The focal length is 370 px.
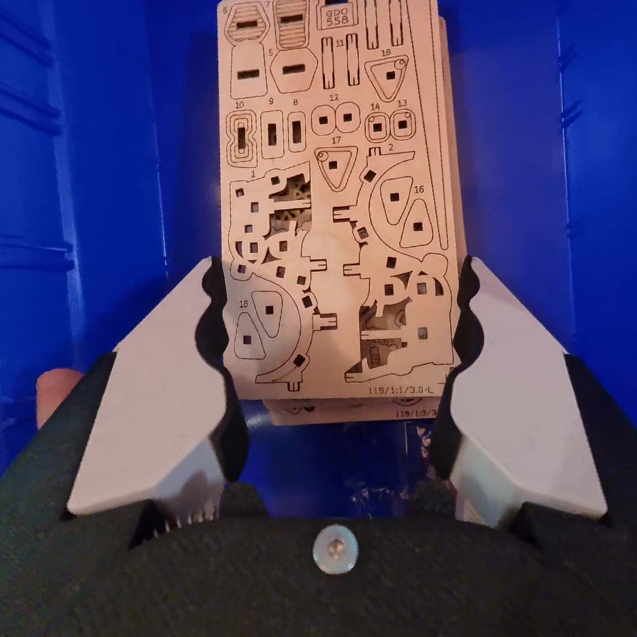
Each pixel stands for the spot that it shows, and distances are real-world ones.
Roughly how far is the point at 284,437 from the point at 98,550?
4.93 inches

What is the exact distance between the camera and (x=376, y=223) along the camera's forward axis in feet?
0.442

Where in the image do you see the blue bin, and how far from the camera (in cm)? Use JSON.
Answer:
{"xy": [19, 188], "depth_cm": 12.0}

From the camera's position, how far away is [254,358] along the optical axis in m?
0.145

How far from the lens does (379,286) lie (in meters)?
0.135

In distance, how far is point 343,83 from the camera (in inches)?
5.34

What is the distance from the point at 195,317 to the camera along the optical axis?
10.2 centimetres

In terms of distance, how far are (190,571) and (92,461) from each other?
0.098ft

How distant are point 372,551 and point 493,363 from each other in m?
0.051

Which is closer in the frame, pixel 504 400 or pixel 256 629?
pixel 256 629

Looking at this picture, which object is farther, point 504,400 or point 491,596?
point 504,400

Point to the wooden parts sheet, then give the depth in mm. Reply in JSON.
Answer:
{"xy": [331, 164], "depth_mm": 138}

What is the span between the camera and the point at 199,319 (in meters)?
0.101

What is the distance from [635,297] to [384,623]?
13.0cm

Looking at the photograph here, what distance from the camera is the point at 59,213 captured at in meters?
0.133

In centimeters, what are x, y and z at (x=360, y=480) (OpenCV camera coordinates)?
(2.1, 7.3, 17.5)

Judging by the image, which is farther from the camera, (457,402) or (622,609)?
(457,402)

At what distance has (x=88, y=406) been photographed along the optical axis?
0.261ft

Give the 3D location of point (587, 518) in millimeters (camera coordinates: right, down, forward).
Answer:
(42, 31, 57)
